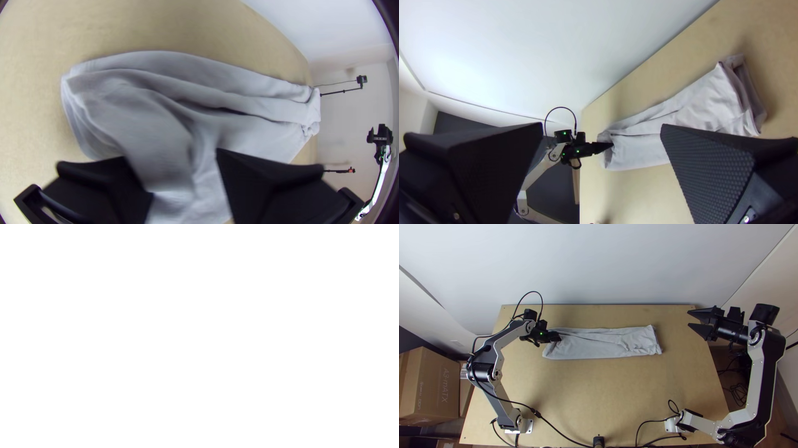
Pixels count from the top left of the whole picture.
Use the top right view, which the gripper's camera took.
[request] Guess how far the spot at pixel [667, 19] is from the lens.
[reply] Close to 0.480 m.
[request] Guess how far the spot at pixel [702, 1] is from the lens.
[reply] Close to 0.398 m.
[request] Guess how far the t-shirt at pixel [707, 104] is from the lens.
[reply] Close to 0.363 m.
